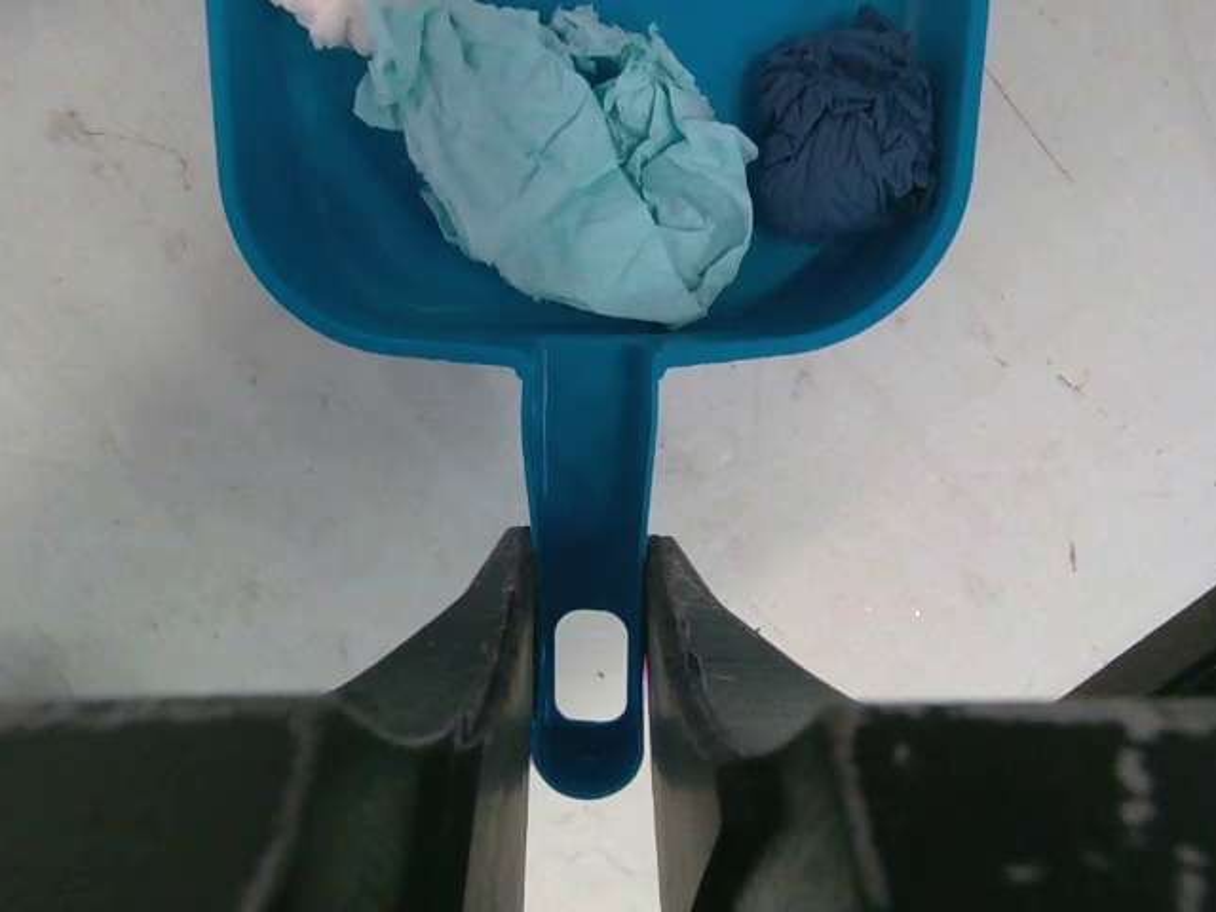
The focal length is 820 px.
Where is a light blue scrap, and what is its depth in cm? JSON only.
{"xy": [563, 152], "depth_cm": 12.0}
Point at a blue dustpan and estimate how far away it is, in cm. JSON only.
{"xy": [369, 246], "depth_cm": 14.1}
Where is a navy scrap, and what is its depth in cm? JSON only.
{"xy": [842, 116], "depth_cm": 12.8}
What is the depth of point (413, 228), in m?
0.14
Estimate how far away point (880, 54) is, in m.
0.13
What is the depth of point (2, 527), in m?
0.22
